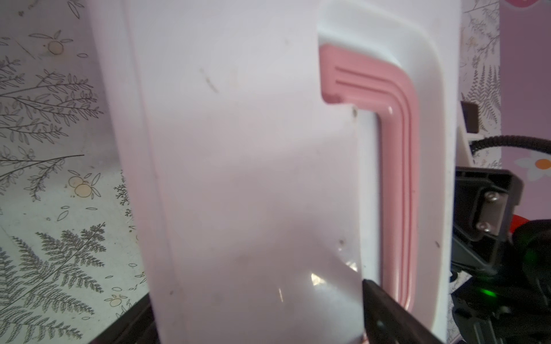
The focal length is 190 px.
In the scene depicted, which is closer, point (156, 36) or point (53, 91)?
point (156, 36)

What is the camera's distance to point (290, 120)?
62 mm

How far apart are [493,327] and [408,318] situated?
0.20m

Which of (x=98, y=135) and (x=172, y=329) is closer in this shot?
(x=172, y=329)

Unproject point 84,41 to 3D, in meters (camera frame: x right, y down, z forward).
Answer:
(-0.133, -0.093, 0.139)

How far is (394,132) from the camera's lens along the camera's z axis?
88mm

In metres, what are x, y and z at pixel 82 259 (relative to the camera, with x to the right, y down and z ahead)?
(-0.148, 0.060, 0.152)

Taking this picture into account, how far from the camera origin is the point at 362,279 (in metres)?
0.09

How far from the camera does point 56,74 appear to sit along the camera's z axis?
0.14m

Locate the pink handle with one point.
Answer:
(398, 178)

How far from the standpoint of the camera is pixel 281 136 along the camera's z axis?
6.2cm

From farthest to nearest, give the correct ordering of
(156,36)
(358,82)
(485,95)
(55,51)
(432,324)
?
(485,95)
(55,51)
(432,324)
(358,82)
(156,36)

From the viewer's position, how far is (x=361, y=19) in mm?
71

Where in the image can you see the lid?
(238, 149)

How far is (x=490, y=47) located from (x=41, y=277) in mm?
600

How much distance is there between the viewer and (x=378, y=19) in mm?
72

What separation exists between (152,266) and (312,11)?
0.09 metres

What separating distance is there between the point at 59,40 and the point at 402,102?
0.720 ft

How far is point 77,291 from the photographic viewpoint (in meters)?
0.15
